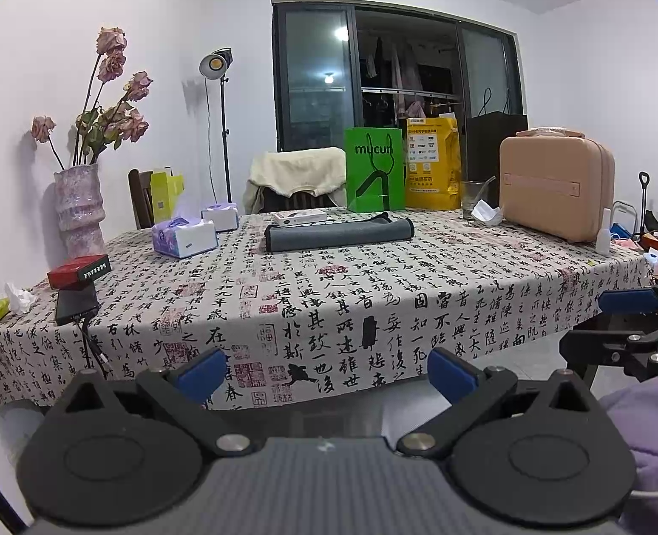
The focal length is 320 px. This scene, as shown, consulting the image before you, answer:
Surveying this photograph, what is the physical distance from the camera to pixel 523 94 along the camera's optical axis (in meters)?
2.339

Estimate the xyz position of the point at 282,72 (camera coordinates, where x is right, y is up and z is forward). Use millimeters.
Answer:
(-362, 1518, 2114)

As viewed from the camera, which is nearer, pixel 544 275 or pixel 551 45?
pixel 544 275

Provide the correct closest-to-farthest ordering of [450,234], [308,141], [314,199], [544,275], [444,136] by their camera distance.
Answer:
[544,275]
[450,234]
[444,136]
[314,199]
[308,141]

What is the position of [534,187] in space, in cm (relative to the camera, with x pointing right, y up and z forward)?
(49.2, 19.3, 62.6)

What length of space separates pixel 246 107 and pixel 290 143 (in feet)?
1.522

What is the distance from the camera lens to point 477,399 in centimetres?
7.4

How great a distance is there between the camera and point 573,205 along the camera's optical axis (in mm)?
521

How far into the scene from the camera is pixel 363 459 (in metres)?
0.054

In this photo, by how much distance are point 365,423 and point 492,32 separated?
135.97 inches

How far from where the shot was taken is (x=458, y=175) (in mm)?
997

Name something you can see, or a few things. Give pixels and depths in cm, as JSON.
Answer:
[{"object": "grey towel", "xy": [339, 235], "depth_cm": 59.9}, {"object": "table", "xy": [371, 286], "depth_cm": 40.8}, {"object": "yellow bag", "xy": [433, 167], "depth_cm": 95.2}]

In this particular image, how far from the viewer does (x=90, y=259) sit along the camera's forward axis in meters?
0.511

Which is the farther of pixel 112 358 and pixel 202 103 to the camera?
pixel 202 103

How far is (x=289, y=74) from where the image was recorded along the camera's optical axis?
2.169 m

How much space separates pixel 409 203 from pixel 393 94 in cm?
275.0

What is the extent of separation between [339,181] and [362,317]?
1.518 metres

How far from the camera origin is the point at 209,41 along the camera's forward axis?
1760 mm
